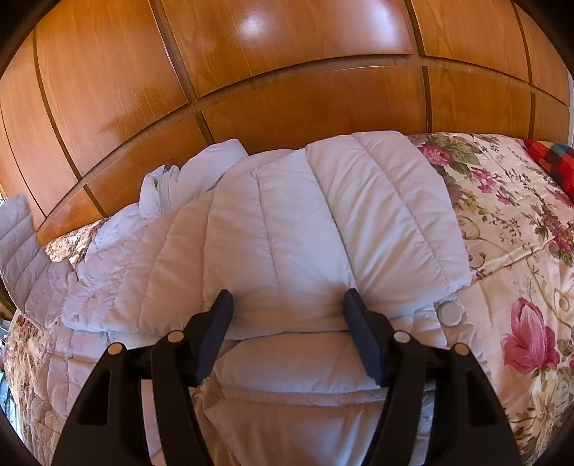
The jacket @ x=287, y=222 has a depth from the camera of 0.14 meters.
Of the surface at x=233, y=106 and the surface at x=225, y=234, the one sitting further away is the surface at x=233, y=106.
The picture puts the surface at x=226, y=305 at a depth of 0.10 meters.
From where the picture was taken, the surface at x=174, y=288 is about 0.13 meters away.
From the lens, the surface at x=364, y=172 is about 0.14 meters away.
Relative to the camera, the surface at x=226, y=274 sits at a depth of 0.13 meters.
